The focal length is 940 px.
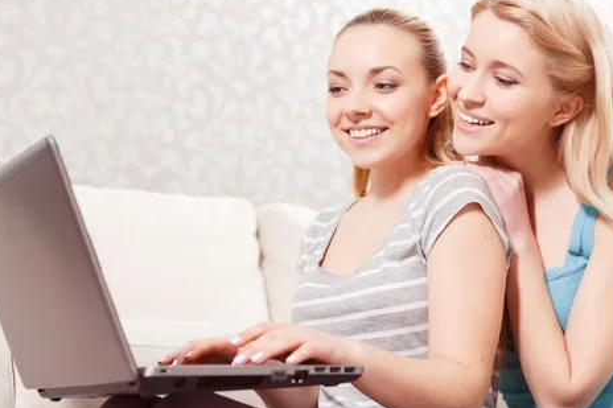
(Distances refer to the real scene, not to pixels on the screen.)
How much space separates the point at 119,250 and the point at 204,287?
0.23 metres

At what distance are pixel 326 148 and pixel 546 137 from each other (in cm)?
201

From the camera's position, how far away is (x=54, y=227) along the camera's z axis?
86cm

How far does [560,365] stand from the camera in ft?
3.86

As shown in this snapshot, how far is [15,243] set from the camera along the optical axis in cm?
99

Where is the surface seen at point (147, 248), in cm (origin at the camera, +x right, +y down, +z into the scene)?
(-39, 11, 232)

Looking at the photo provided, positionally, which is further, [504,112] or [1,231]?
[504,112]

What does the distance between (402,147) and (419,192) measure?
5.6 inches

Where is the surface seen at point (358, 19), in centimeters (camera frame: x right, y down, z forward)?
(8, -28, 144)

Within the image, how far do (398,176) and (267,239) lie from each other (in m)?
1.33

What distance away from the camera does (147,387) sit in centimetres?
82

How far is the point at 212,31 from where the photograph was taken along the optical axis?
3.21m

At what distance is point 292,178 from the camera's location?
130 inches

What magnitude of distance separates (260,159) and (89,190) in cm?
94

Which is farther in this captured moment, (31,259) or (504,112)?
(504,112)

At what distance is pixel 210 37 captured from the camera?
3.20m

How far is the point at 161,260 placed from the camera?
2.30 m

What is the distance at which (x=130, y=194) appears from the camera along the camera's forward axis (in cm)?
247

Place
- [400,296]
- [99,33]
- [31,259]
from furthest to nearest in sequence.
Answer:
[99,33]
[400,296]
[31,259]

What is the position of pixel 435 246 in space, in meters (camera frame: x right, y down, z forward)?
(0.15, 0.05, 1.13)

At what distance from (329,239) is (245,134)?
1.86 metres

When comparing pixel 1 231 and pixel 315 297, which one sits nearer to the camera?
pixel 1 231

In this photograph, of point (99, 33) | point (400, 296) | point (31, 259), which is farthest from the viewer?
point (99, 33)
